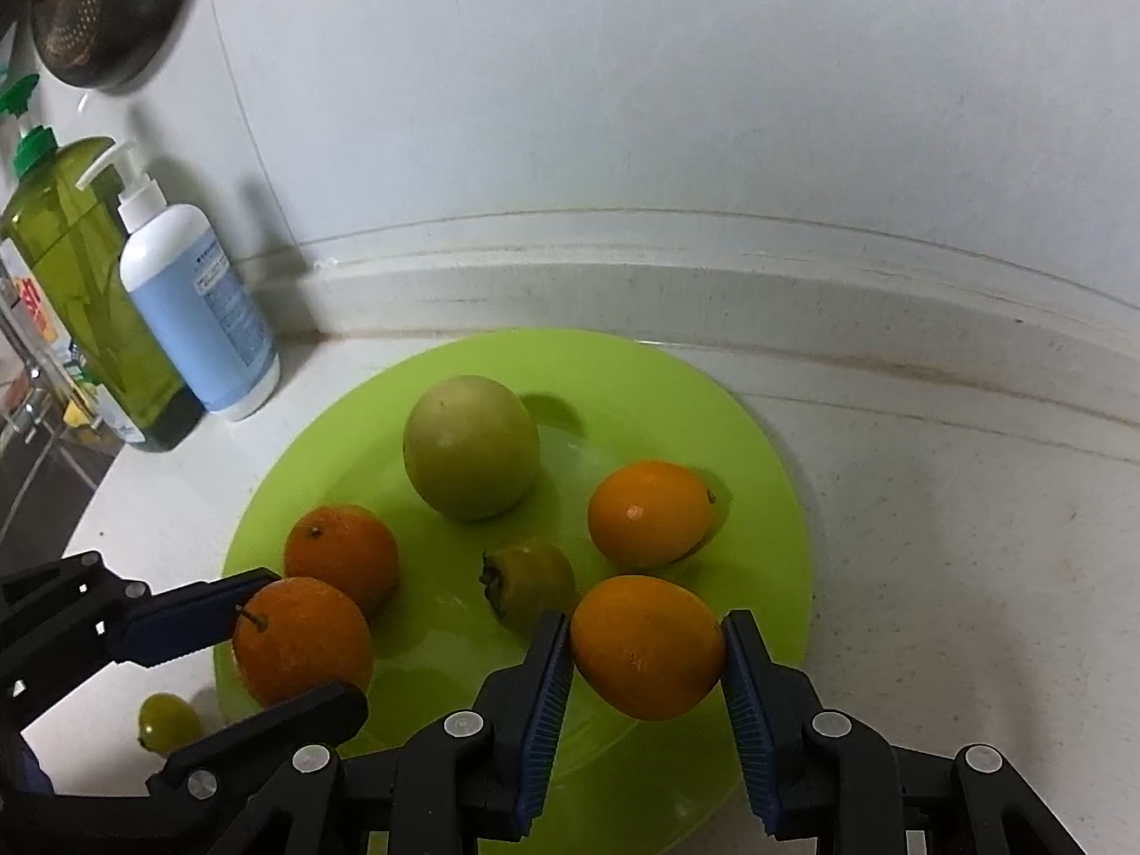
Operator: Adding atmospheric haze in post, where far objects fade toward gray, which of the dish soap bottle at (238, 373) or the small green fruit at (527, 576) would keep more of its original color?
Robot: the small green fruit
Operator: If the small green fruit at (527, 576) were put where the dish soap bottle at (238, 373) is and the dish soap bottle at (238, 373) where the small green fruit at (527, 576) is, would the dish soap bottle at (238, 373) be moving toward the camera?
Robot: yes
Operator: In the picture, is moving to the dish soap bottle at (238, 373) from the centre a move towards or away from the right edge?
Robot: away from
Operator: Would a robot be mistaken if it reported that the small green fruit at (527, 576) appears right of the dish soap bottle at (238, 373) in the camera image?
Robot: no
